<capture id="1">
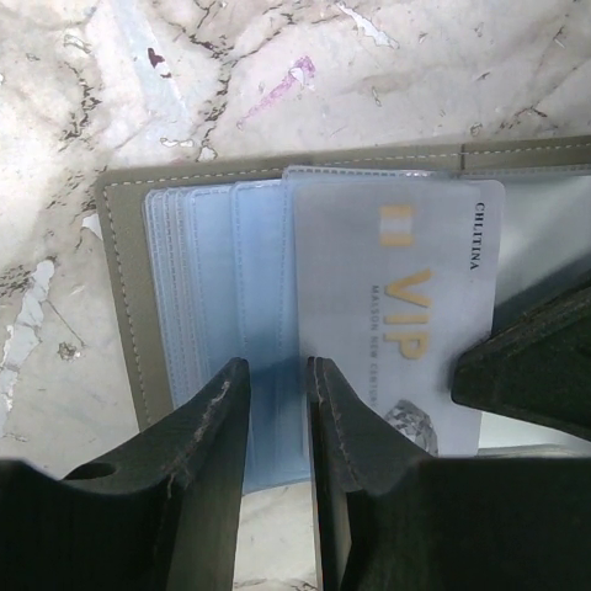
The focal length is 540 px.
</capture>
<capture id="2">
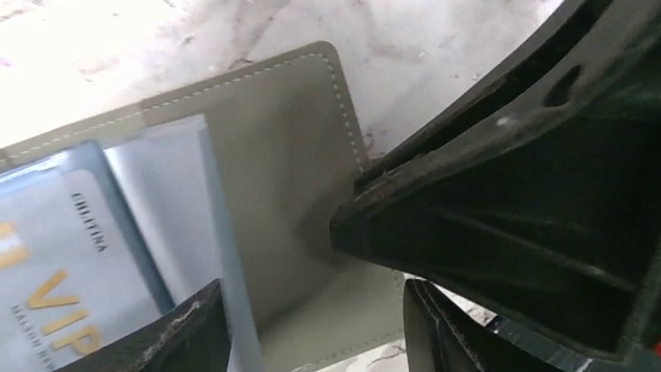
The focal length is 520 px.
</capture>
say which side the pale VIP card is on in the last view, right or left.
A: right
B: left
B: left
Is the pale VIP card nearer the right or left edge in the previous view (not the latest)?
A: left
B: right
B: right
